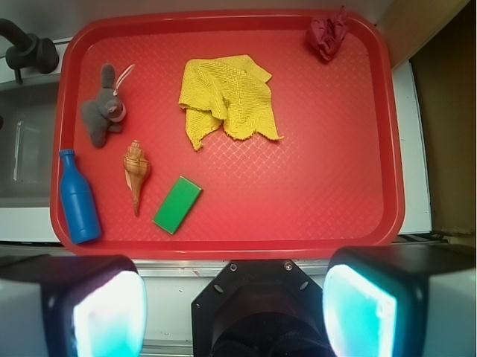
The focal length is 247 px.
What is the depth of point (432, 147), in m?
0.291
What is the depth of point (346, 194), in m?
0.292
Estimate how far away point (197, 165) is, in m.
0.299
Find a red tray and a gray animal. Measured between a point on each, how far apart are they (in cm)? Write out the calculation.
Red tray: pixel (335, 194), depth ~ 29.3 cm
Gray animal: pixel (102, 113), depth ~ 27.7 cm
Offset across the image ~ 28.9 cm
Depth offset = 29.3 - 27.7 = 1.6 cm
Straight-line distance = sqrt(offset across the image**2 + depth offset**2) = sqrt(28.9**2 + 1.6**2) = 28.9 cm
